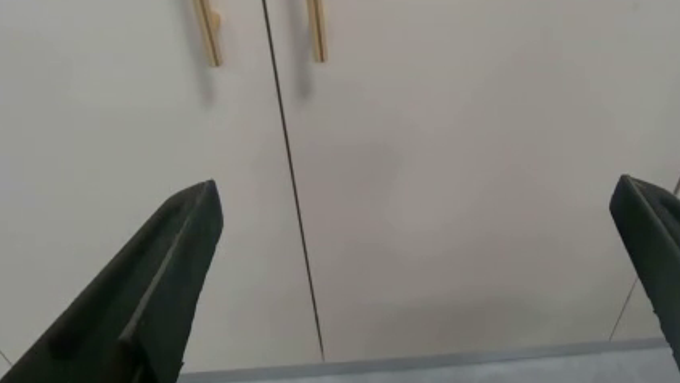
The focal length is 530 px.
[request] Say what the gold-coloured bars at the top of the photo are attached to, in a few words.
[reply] the pale cabinet doors
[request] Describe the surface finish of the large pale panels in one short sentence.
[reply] They are plain and smooth, with no printed pattern.
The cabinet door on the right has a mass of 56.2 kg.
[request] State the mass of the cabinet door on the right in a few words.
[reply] 56.2 kg
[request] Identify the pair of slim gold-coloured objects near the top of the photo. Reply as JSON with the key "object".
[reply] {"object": "cabinet handles"}
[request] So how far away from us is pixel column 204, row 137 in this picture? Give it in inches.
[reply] Approx. 19.5 inches.
